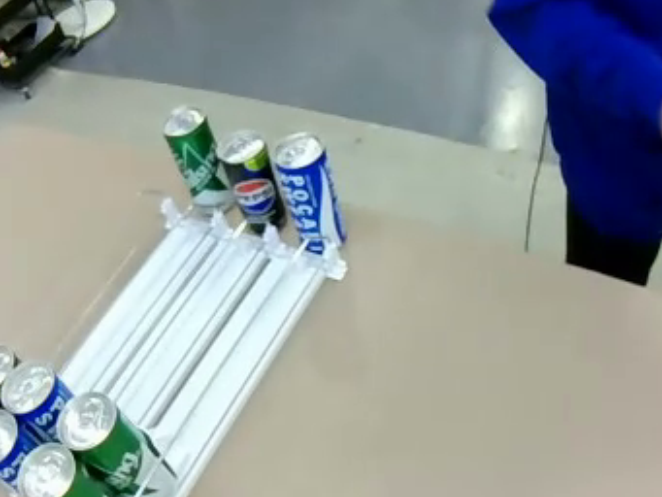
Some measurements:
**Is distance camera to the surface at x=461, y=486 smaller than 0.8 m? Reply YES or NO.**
YES.

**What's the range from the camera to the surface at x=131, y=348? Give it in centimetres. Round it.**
That's 73 cm.

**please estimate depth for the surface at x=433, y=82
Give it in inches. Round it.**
I'd estimate 94 in.

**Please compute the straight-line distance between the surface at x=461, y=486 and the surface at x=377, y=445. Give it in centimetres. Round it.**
My estimate is 8 cm.

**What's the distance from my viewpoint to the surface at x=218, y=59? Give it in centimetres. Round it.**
Looks like 276 cm.

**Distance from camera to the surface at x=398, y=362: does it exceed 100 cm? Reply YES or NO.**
NO.

